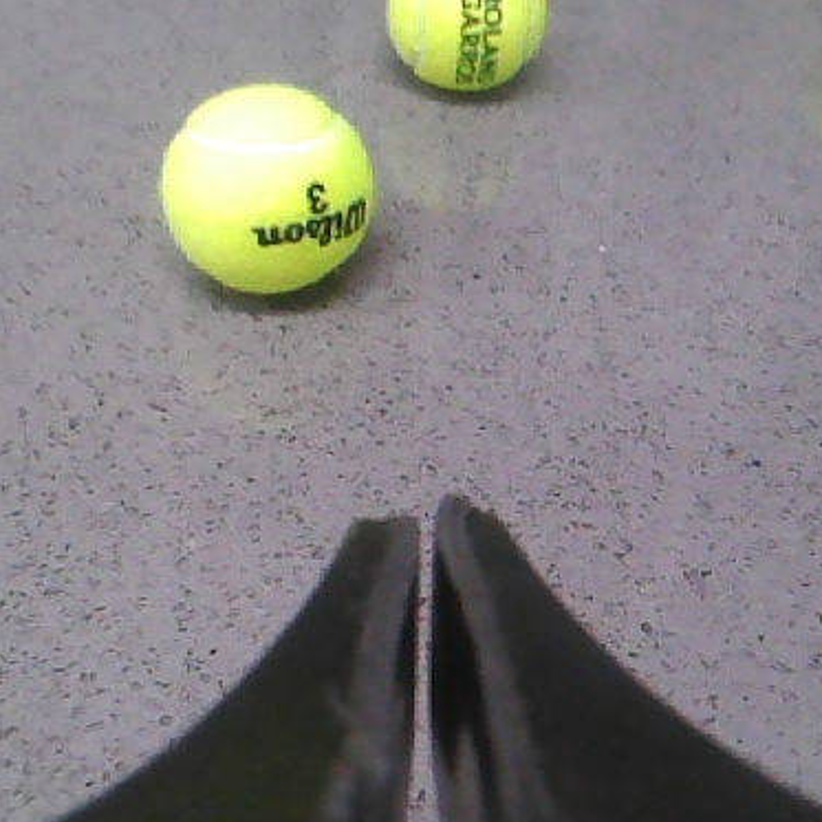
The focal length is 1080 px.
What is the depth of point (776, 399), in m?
0.346
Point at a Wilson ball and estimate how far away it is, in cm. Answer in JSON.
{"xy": [267, 170], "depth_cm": 32.9}
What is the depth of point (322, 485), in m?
0.310
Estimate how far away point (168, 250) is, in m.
0.388
